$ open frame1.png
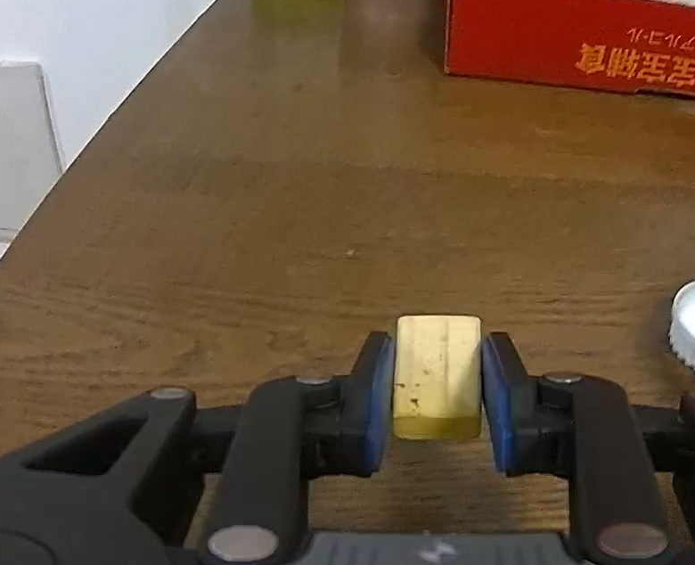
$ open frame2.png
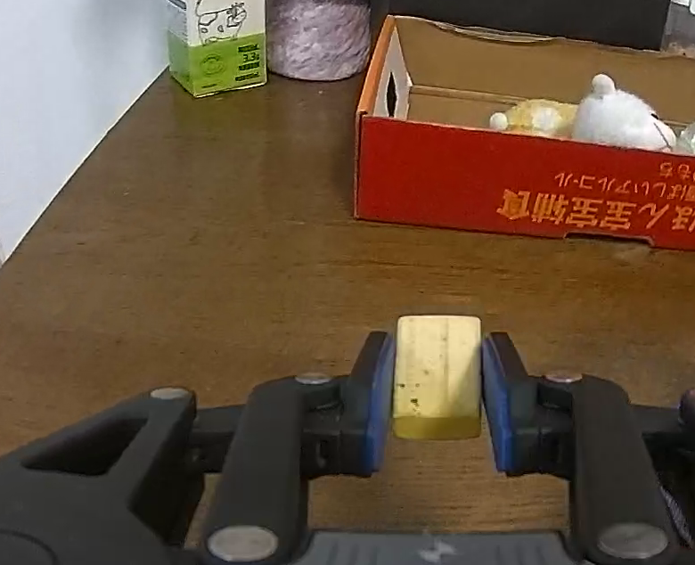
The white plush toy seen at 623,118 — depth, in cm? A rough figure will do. 35 cm
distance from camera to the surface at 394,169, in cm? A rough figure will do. 38 cm
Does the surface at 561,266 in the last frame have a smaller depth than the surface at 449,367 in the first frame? nope
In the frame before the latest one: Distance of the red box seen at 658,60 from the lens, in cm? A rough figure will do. 38 cm
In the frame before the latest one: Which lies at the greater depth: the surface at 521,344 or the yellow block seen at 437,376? the surface at 521,344
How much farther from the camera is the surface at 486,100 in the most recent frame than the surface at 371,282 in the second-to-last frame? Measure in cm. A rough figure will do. 30 cm
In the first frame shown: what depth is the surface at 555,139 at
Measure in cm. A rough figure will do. 36 cm
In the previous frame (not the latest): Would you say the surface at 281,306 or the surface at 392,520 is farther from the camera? the surface at 281,306
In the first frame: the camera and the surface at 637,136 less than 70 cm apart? yep
